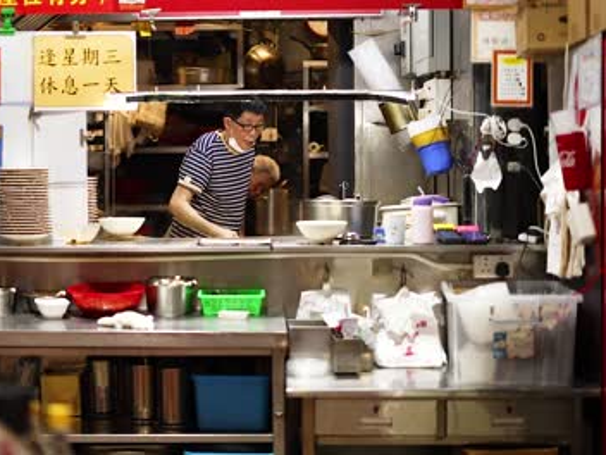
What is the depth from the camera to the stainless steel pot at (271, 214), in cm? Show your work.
Edge pixels: (273, 188), (273, 235)
Actual size across the view ≈ 29.9 cm
Apparent size = 235 - 188 = 47 px
Focal length ≈ 1160 px
Distance = focal length * actual size / apparent size = 1160 * 29.9 / 47 = 738.0 cm
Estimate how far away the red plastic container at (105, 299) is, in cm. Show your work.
Edge pixels: (66, 293), (145, 292)
Actual size across the view ≈ 33.2 cm
Apparent size = sqrt((145 - 66)^2 + (293 - 292)^2) = 79 px
Distance = focal length * actual size / apparent size = 1160 * 33.2 / 79 = 487.5 cm
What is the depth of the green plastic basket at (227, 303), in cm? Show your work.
Edge pixels: (198, 301), (265, 301)
Actual size across the view ≈ 28.1 cm
Apparent size = 265 - 198 = 67 px
Distance = focal length * actual size / apparent size = 1160 * 28.1 / 67 = 486.5 cm
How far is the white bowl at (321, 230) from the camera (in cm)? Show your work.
Edge pixels: (296, 226), (346, 226)
Actual size across the view ≈ 21.5 cm
Apparent size = 346 - 296 = 50 px
Distance = focal length * actual size / apparent size = 1160 * 21.5 / 50 = 498.8 cm
